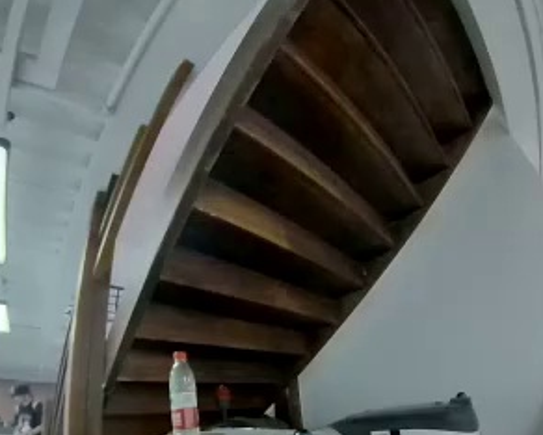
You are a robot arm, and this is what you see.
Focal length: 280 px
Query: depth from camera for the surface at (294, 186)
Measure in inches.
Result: around 42.8 in
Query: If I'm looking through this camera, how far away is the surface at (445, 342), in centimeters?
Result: around 121.6 cm
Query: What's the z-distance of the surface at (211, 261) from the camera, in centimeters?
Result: around 106.9 cm
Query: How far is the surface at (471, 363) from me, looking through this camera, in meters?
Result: around 1.104 m
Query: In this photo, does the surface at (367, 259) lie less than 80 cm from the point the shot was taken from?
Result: no
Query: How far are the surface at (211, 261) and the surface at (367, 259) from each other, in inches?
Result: around 38.3 in
